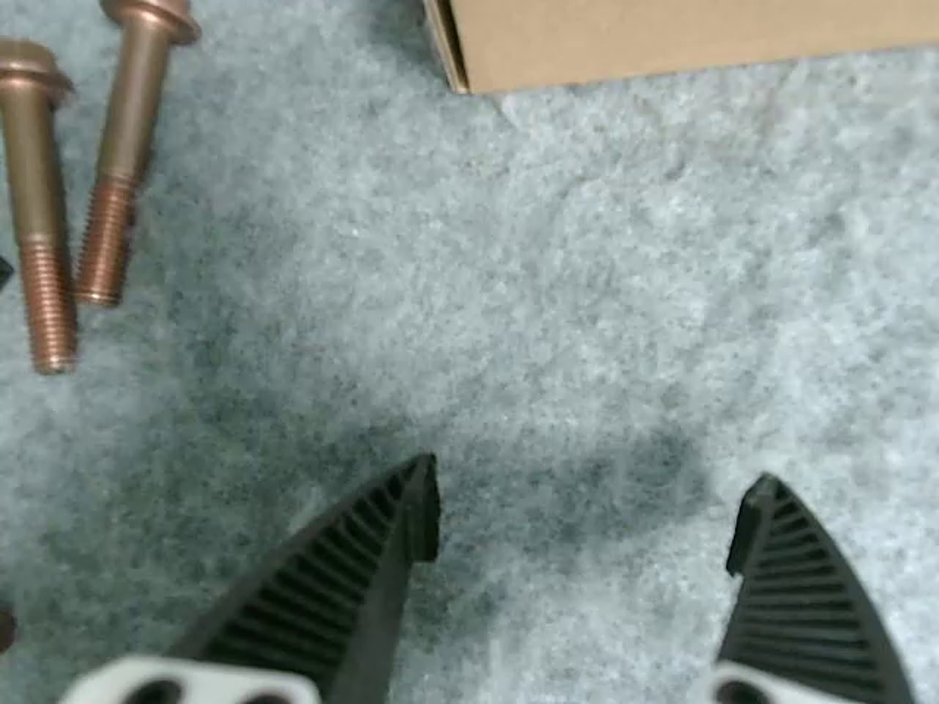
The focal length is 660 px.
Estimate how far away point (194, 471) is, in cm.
14.2
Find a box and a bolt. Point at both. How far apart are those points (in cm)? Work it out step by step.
Box: at (496, 44), depth ≈ 13.0 cm
Bolt: at (34, 87), depth ≈ 14.8 cm
Offset in the image plane ≈ 10.3 cm
Depth offset = 14.8 - 13.0 = 1.8 cm
Straight-line distance = √(offset in the image plane² + depth offset²) = √(10.3² + 1.8²) = 10.5 cm
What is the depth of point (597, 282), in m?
0.140
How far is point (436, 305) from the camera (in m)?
0.142
